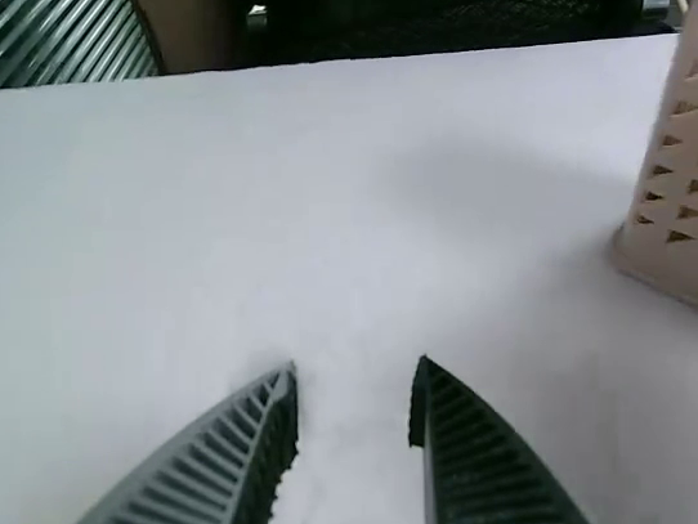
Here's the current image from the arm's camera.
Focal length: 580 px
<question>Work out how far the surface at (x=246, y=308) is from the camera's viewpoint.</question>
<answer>0.275 m</answer>
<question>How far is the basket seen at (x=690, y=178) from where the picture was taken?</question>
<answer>0.216 m</answer>
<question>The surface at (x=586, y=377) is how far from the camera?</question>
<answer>0.237 m</answer>
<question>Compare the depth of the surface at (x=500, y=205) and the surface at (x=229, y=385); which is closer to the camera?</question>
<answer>The surface at (x=229, y=385)</answer>
